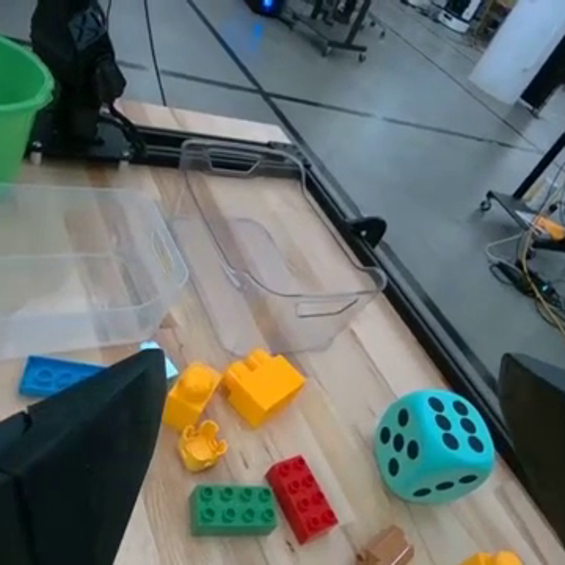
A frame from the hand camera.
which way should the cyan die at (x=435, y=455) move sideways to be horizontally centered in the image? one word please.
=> left
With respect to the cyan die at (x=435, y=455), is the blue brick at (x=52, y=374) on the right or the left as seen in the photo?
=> left
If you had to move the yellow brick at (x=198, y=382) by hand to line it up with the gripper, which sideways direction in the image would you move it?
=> right
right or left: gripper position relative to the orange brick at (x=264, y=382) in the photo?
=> right
